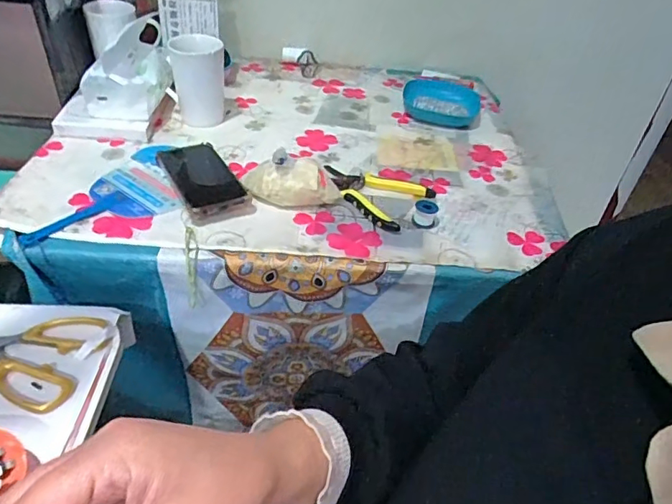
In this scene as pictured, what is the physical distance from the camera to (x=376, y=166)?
0.767m

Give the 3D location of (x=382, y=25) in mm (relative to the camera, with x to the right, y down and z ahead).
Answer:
(102, -498, 1125)

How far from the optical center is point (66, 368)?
0.487m

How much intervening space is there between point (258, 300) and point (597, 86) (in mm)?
1363

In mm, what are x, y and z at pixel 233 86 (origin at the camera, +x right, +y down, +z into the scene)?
(-181, -294, 919)

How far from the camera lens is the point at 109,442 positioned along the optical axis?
22.0 centimetres

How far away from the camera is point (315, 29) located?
1.367 metres

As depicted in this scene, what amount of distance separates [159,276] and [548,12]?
3.413ft

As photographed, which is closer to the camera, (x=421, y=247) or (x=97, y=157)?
(x=421, y=247)

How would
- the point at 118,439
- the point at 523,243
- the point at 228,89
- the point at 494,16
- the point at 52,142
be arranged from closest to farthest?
the point at 118,439, the point at 523,243, the point at 52,142, the point at 228,89, the point at 494,16

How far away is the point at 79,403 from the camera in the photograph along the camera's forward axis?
0.470 metres

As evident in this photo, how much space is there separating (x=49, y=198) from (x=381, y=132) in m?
0.497

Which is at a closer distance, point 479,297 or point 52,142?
point 479,297

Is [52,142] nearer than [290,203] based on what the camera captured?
No

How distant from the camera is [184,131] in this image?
0.794 meters

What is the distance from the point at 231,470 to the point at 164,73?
719 mm

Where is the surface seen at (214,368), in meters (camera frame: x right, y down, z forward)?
(-0.171, 0.164, 0.729)

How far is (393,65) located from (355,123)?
47.4 centimetres

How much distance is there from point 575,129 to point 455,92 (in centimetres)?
90.2

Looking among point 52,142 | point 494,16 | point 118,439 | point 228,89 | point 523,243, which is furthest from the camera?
point 494,16

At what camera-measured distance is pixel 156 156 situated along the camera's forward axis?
2.314 ft

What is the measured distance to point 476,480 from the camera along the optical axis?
0.259 m

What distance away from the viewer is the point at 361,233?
25.09 inches
